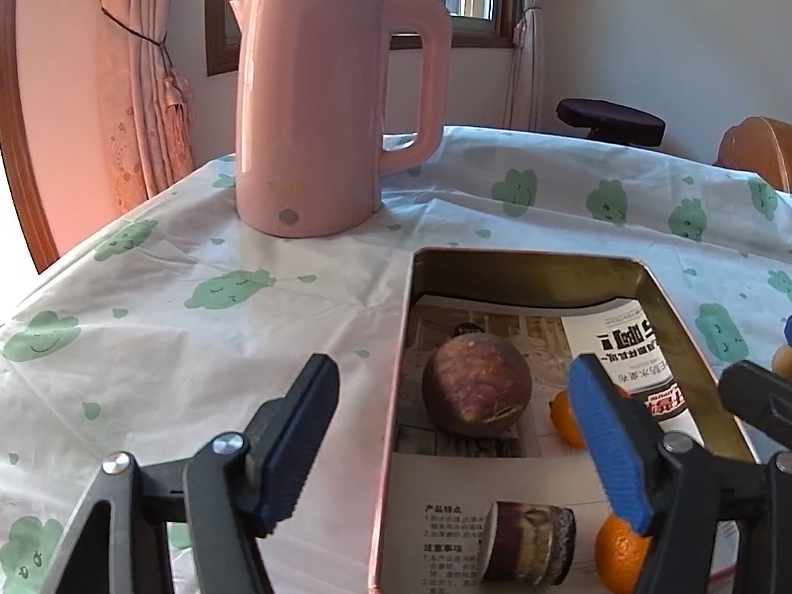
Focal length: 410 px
**For grasp planning, which is the physically smaller object: the brown round fruit at pixel (477, 379) or the pink kettle?**
the brown round fruit

**Which side is the brown round fruit at pixel (477, 379) on compared to the pink kettle in the image, right or left?**
right

**To drag the pink kettle across to the brown round fruit at pixel (477, 379), does it go up or down in the image?**
down

**Look at the pink kettle. Is the brown round fruit at pixel (477, 379) closer to the camera than that, or farther?**
closer

